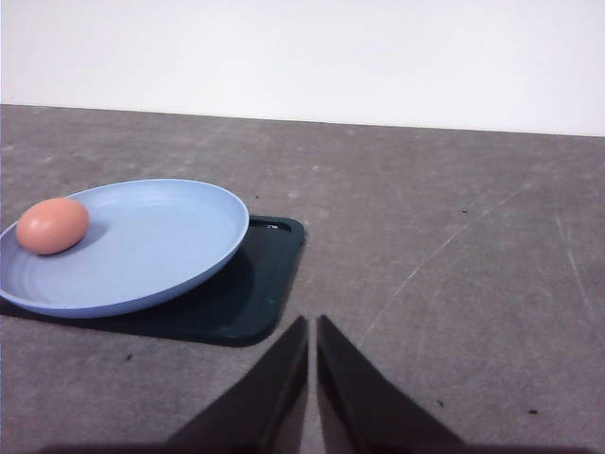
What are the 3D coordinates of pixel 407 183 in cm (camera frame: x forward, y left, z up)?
(52.0, -11.8, 5.2)

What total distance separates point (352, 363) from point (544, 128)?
72.3 centimetres

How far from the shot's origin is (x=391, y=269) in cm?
36.7

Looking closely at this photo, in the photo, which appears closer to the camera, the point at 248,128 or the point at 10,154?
the point at 10,154

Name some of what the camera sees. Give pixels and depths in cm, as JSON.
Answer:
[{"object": "egg", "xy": [53, 225], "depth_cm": 34.3}, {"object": "worktop", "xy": [454, 284], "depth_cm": 35.2}, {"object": "plate", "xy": [142, 252], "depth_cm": 36.6}]

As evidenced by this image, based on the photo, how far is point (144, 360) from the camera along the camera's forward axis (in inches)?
10.91

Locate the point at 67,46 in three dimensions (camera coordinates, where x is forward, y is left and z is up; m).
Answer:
(0.716, 0.405, 0.299)

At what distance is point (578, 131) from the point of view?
684 millimetres

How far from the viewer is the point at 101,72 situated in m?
0.731

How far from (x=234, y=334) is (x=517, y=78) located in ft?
1.960

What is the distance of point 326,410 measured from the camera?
9.4 centimetres

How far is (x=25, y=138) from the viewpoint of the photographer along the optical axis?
62.7 centimetres

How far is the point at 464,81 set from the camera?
66.7 cm

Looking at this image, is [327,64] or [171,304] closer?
[171,304]

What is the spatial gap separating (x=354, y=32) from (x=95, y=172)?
419mm

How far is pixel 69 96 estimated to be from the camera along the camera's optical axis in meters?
0.760

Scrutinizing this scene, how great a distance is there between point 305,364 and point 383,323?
0.732 ft

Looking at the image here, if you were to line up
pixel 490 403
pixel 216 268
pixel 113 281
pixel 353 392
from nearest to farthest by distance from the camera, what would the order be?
pixel 353 392 < pixel 490 403 < pixel 216 268 < pixel 113 281
